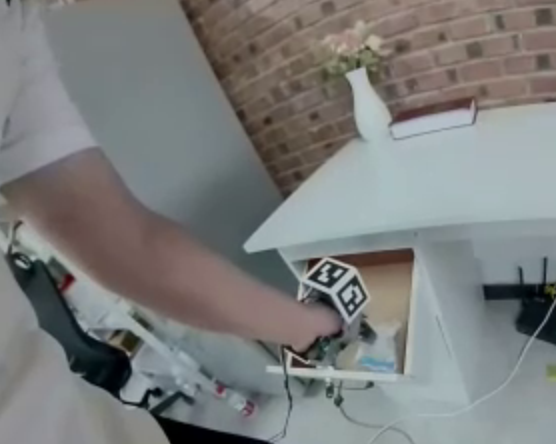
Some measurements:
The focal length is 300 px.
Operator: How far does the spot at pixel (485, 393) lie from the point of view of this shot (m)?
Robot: 0.724
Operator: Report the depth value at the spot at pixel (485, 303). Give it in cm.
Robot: 99.1
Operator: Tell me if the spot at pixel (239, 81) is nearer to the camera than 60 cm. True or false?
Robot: false
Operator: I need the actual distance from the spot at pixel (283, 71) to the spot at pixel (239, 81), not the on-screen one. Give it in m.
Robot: 0.193
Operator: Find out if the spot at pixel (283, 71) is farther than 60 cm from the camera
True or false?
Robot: true
